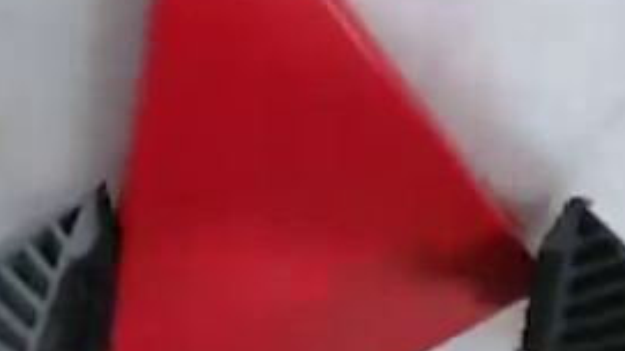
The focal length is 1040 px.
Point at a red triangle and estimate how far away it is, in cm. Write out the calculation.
Pixel: (310, 236)
Edge pixels: (127, 167), (502, 216)
Size in the image = √((502 − 127)² + (216 − 167)²) = 378 px
True size ≈ 4.2 cm
Depth = focal length × true size ÷ size in the image = 1040 × 4.2 ÷ 378 = 11.6 cm
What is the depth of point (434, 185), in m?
0.115
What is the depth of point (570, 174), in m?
0.122
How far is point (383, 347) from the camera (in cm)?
12.5
